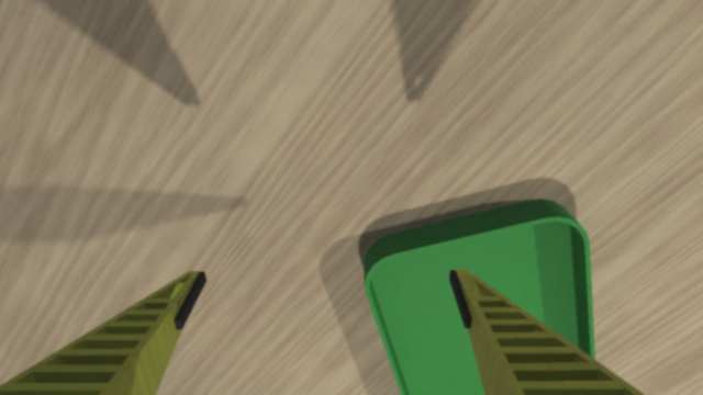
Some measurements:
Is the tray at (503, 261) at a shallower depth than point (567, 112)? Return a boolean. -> False
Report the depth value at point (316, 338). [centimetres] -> Approximately 24.1cm.
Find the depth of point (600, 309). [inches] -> Approximately 9.1in.
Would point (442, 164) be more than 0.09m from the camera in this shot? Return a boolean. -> True
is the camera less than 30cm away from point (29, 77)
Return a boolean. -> True
